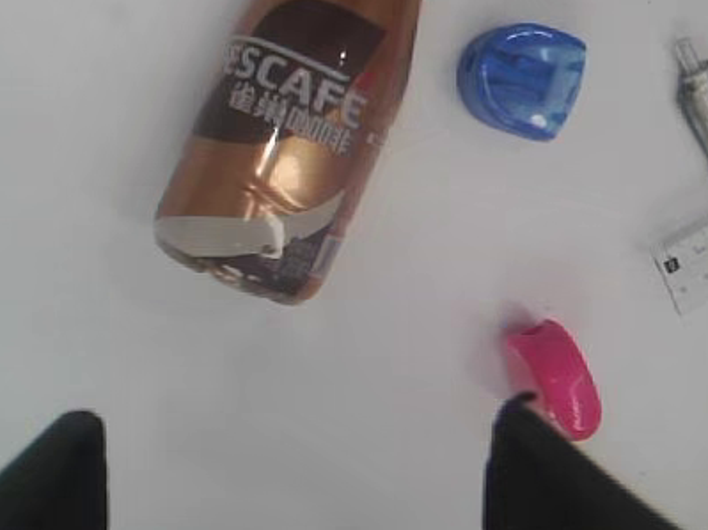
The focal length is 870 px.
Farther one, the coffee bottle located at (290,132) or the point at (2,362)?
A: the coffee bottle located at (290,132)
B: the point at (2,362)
B: the point at (2,362)
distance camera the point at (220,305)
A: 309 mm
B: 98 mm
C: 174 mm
A: 309 mm
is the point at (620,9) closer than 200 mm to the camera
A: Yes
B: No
B: No
